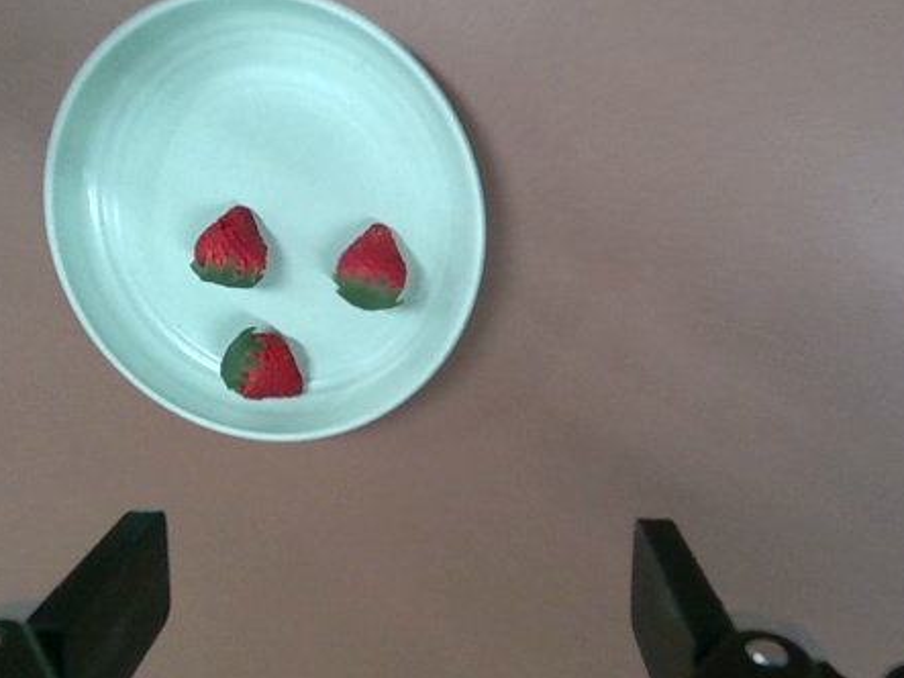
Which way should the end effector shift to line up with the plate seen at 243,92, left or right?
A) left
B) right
A
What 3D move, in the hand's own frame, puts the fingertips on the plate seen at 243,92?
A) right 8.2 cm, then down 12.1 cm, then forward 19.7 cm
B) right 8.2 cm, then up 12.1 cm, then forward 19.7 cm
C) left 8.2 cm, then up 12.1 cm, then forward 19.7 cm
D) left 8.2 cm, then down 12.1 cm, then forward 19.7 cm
C
